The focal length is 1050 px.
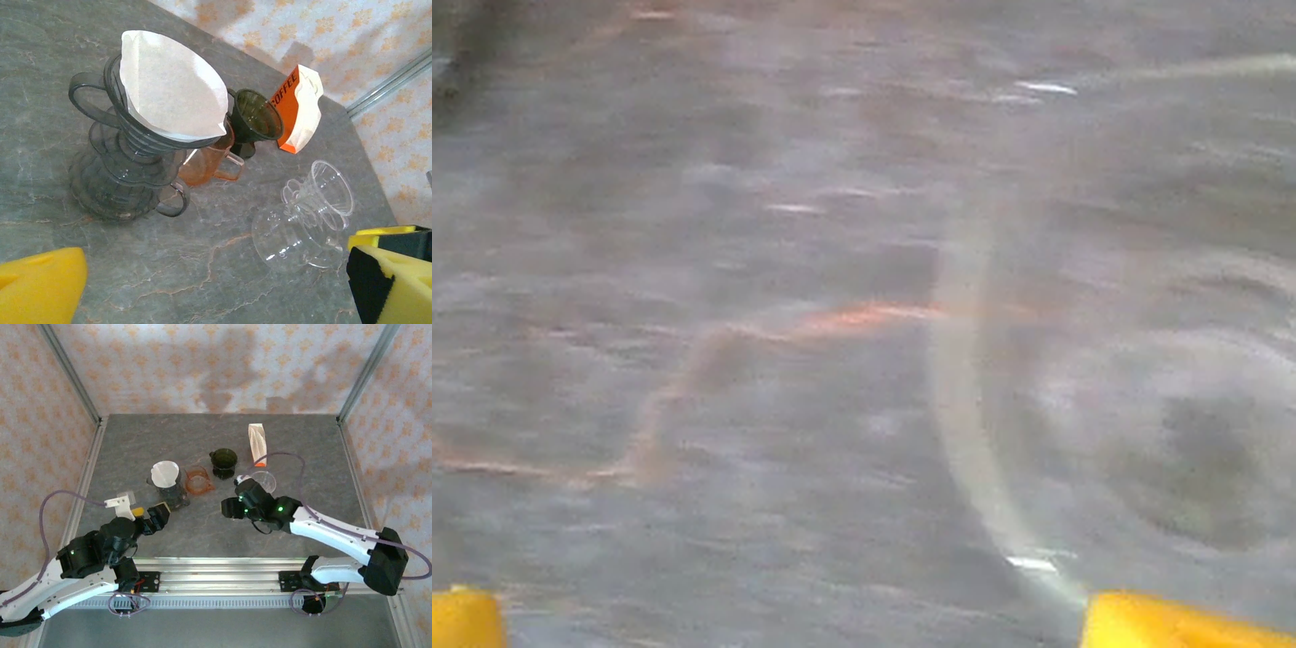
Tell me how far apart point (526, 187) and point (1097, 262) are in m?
0.153

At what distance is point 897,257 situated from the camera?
9.75 inches

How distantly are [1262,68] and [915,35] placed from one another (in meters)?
0.079

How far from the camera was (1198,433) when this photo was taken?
224 mm

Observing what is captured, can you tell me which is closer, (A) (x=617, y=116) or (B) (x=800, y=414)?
(B) (x=800, y=414)

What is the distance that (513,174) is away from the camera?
0.282m

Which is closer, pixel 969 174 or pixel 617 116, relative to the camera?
pixel 969 174

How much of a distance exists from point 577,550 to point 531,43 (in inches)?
5.52

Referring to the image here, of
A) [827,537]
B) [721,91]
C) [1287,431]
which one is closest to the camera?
[1287,431]

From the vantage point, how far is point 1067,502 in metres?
0.230

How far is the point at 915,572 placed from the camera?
9.33 inches

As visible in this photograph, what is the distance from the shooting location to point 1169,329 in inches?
9.00

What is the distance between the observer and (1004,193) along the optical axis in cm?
24.3

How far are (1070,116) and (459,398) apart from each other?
17.5cm

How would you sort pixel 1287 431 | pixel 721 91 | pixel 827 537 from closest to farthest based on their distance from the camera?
pixel 1287 431 < pixel 827 537 < pixel 721 91

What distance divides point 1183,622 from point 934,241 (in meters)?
0.165

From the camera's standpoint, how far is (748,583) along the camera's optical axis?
0.247 metres

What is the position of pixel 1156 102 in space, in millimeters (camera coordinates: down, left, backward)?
(-50, -65, -236)

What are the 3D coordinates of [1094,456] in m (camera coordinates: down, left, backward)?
(0.028, -0.049, -0.229)

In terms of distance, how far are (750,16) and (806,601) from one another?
0.481 ft

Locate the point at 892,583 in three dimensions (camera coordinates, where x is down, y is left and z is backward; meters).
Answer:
(0.057, -0.006, -0.238)

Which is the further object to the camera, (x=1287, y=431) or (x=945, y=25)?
(x=945, y=25)

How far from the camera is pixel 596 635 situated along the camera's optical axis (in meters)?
0.256
